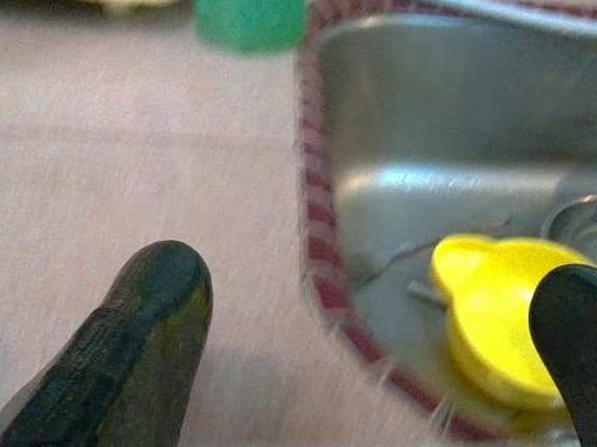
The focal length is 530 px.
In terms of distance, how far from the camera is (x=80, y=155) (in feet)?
0.68

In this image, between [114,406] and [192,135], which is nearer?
[114,406]

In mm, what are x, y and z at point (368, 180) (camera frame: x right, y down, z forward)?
(56, -33, 417)

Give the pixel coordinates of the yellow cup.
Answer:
(509, 314)

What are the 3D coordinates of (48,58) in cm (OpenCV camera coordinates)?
(-11.7, -7.7, 25.8)

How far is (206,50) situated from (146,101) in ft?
0.18

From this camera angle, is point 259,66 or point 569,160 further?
point 569,160

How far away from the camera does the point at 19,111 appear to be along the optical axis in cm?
22.6

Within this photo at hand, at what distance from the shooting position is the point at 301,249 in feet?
0.59

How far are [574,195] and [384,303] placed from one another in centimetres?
22.8

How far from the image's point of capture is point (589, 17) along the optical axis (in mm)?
370

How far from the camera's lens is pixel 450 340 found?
1.043 feet

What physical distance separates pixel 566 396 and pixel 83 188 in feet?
0.56

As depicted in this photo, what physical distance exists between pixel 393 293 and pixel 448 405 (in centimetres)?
22.4

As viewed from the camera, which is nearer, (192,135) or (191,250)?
(191,250)

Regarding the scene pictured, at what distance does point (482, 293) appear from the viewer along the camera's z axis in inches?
12.20

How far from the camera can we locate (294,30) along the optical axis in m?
0.28

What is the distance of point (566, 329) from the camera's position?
0.289 ft
